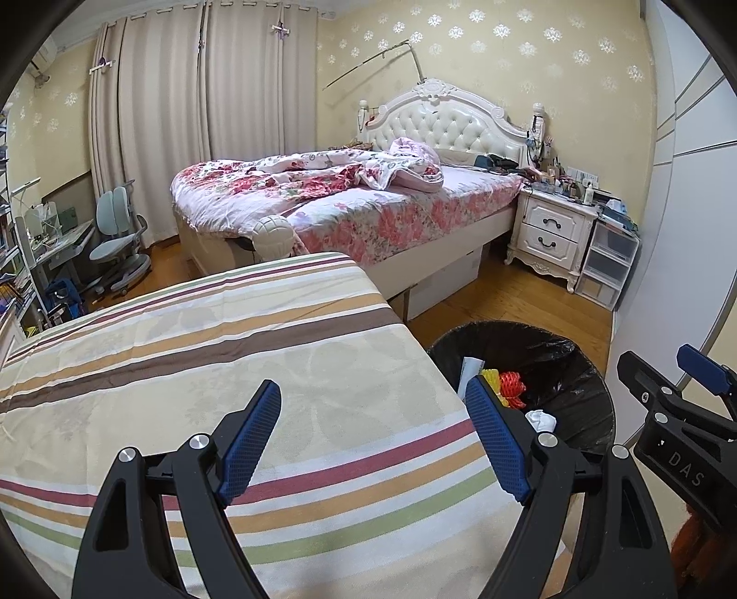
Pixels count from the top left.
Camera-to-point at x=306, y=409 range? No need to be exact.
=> approximately 0.20m
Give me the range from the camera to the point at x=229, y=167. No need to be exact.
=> approximately 1.53m
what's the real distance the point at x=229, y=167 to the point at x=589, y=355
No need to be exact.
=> approximately 2.36m
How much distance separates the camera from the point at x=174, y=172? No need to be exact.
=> approximately 1.91m
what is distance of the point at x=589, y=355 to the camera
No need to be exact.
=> approximately 1.06m
